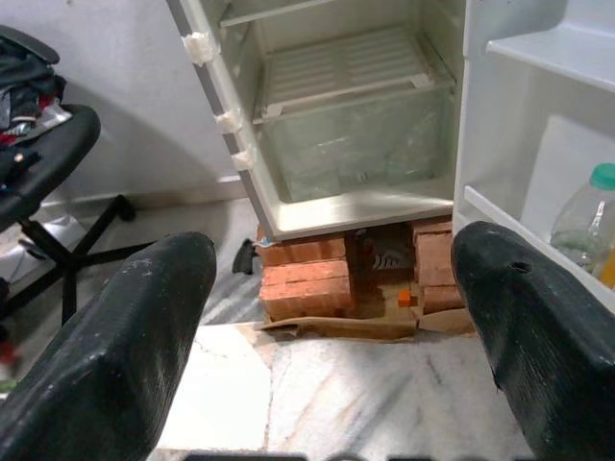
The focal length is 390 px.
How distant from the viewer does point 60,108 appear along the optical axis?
917 millimetres

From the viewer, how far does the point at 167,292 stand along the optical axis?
71mm

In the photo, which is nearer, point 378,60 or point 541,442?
point 541,442

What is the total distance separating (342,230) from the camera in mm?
823

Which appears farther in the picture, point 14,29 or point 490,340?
point 14,29

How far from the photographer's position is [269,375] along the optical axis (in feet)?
2.854

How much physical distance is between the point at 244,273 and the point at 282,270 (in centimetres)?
23.3

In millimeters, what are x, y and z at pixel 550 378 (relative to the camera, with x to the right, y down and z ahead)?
(40, 25, 64)

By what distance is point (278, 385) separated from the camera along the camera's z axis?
2.770 ft

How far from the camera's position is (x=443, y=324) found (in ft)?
2.658

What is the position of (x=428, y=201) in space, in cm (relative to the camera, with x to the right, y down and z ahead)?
(24.5, -6.0, 80.5)

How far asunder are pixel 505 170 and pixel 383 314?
469mm

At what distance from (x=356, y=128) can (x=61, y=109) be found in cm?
70.1

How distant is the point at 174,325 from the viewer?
74mm

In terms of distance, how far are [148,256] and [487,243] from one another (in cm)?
7.2

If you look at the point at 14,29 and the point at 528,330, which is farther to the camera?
the point at 14,29

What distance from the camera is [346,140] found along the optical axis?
78.1cm

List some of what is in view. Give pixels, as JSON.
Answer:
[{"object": "clear green-capped bottle", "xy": [589, 216]}]
